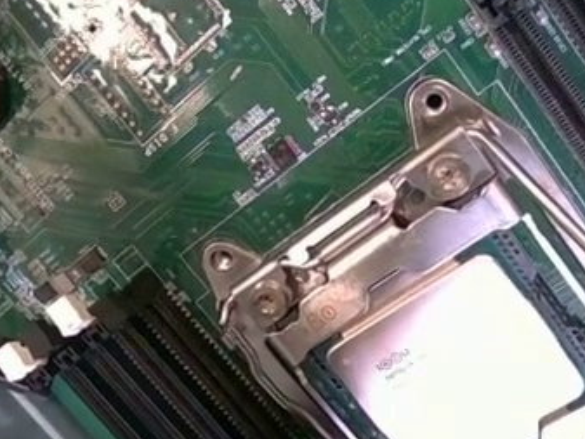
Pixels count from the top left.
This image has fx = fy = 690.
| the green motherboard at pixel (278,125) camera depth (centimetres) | 15 |
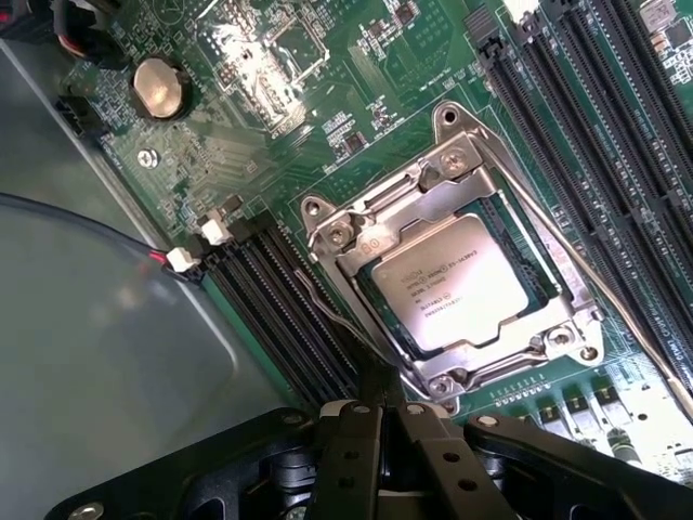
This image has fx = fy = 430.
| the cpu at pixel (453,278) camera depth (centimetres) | 15 |
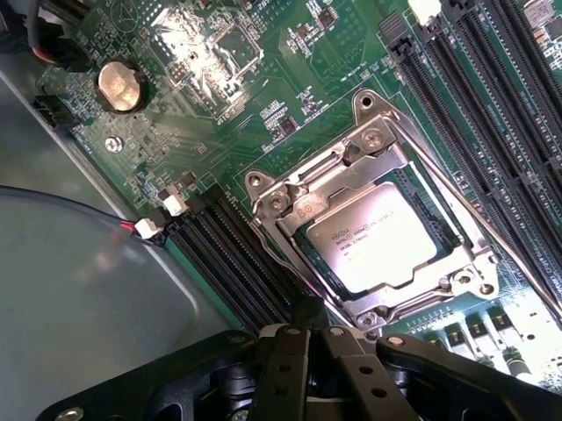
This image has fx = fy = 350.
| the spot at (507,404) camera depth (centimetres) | 7 |
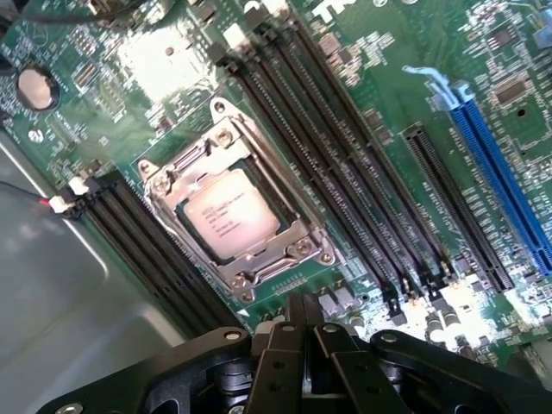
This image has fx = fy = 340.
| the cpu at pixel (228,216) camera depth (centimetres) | 18 |
